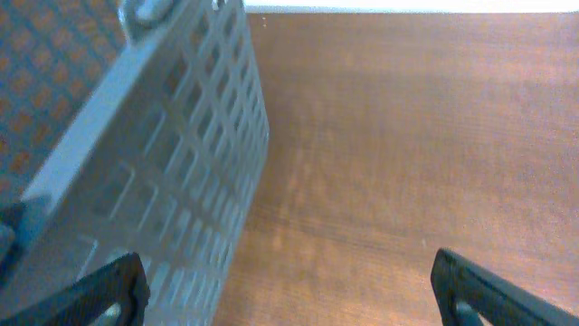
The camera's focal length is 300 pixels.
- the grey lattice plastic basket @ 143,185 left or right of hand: Left.
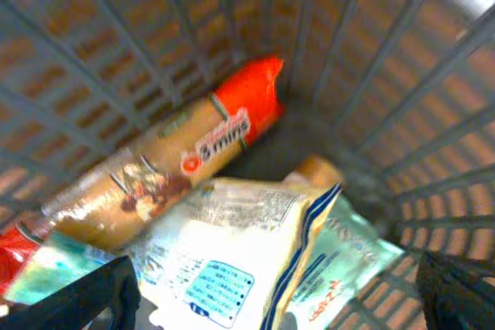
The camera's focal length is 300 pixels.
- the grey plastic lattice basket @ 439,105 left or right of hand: Right.
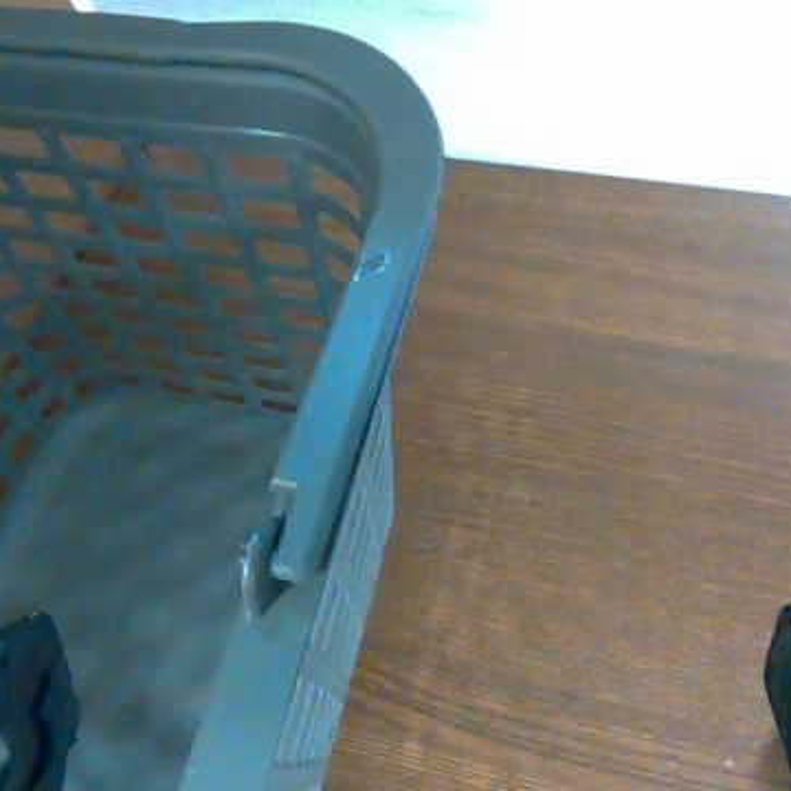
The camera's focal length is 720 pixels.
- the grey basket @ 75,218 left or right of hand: Left.
